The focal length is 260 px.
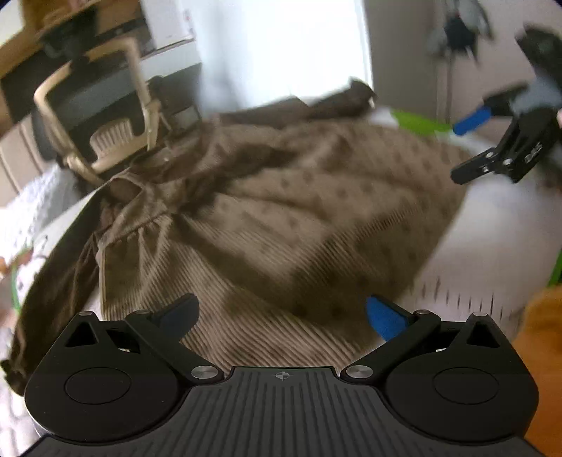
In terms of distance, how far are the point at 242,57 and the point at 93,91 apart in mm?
706

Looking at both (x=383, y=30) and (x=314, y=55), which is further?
(x=314, y=55)

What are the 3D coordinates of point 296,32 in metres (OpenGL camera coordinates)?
(0.041, 0.720, -0.723)

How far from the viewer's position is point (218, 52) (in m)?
1.157

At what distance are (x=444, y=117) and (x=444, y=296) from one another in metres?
1.231

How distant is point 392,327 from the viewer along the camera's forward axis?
0.351 ft

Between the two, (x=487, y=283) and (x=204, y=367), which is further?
(x=487, y=283)

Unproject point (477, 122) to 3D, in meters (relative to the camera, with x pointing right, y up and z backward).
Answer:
(0.195, 0.115, -0.194)

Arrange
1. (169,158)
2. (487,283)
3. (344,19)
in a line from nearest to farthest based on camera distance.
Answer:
1. (487,283)
2. (169,158)
3. (344,19)

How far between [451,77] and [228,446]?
1.334m

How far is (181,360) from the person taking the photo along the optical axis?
0.065 meters

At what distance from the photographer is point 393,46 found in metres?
0.624

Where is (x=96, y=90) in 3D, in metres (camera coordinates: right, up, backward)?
(-0.770, 0.594, -0.741)

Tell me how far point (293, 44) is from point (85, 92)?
85.0 centimetres

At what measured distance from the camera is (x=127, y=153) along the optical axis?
92.4cm

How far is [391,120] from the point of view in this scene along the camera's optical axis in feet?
1.188

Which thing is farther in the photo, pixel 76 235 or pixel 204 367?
pixel 76 235

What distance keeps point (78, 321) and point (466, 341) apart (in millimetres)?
135

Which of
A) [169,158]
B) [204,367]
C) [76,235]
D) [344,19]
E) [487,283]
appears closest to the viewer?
[204,367]

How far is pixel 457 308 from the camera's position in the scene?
0.456ft

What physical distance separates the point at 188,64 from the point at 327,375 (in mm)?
1748

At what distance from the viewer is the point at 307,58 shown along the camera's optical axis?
0.778 metres

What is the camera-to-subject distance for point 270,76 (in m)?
0.990
